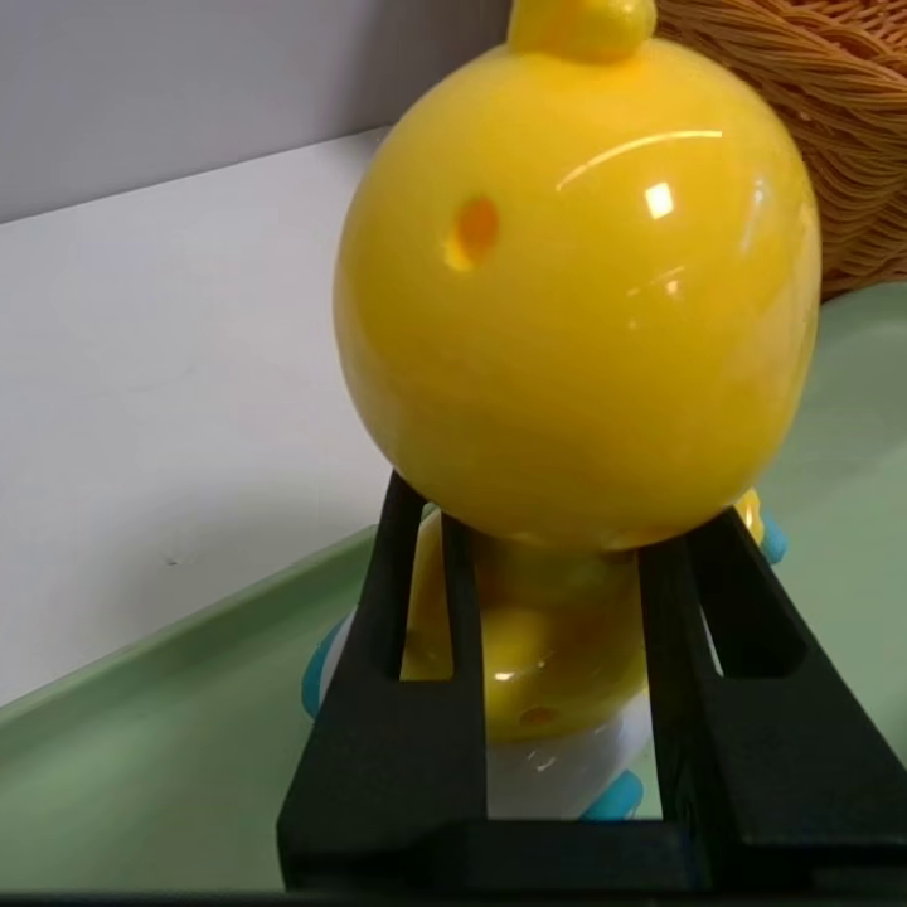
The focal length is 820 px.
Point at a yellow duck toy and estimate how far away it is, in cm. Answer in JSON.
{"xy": [577, 275], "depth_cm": 6.5}
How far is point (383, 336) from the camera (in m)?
0.075
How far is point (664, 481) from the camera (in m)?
0.074
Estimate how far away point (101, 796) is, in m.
0.141
